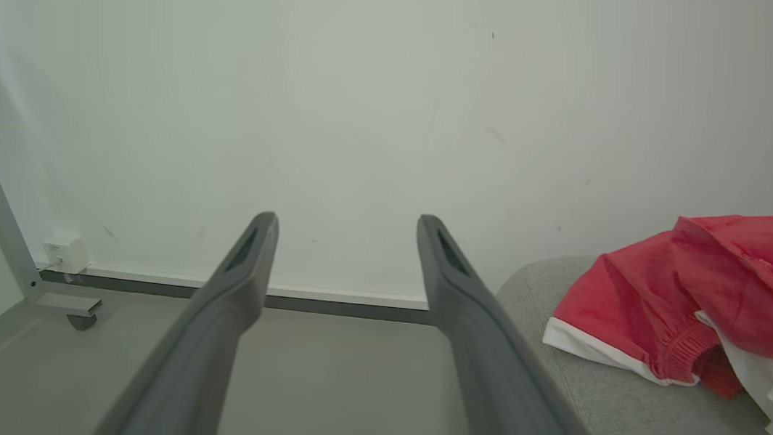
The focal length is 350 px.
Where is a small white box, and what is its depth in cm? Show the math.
Location: (67, 254)
Endpoints: (60, 234), (73, 273)
Apparent size = √((73 − 60)² + (273 − 234)²) = 41 px
Physical size ≈ 10.6 cm
Depth = focal length × physical size ÷ apparent size = 350 × 10.6 ÷ 41 = 90.5 cm
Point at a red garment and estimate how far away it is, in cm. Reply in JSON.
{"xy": [728, 266], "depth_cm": 21.1}
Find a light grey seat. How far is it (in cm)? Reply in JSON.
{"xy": [625, 407], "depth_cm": 25.2}
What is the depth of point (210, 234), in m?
0.833
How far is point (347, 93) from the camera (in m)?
0.640
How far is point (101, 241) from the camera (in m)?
0.918
